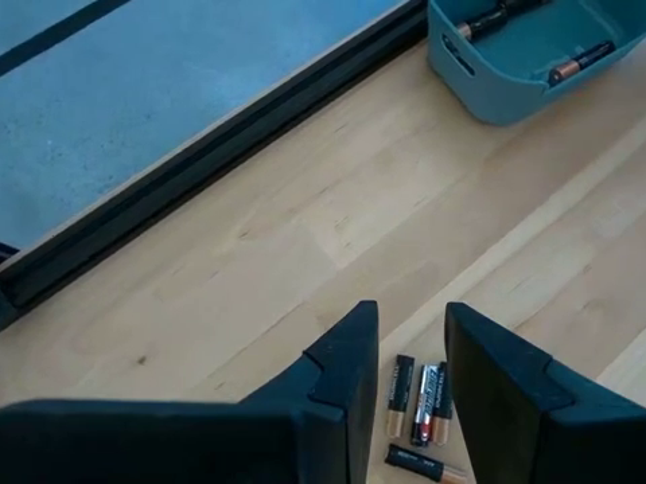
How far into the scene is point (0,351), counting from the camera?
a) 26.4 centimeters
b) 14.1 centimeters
a) 26.4 centimeters
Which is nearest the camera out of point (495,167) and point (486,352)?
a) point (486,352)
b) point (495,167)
a) point (486,352)
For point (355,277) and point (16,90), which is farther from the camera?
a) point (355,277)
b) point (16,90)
b) point (16,90)
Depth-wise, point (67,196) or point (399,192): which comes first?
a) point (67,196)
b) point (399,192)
b) point (399,192)
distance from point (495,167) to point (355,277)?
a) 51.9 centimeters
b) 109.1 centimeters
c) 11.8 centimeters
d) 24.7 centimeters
c) 11.8 centimeters
